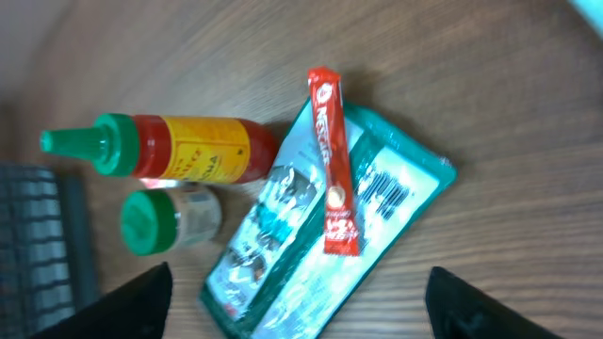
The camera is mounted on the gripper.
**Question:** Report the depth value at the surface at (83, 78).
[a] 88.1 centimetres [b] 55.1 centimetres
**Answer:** [b]

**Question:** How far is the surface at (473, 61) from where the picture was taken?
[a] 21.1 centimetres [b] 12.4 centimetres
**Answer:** [a]

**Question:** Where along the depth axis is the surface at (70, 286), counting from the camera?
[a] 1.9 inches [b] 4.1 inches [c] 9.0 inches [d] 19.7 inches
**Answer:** [d]

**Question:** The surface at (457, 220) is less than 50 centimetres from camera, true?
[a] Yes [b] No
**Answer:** [a]

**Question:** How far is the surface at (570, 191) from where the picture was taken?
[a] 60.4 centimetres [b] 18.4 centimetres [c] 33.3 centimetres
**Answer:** [b]

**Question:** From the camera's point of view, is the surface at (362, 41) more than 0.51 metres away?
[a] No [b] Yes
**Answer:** [a]

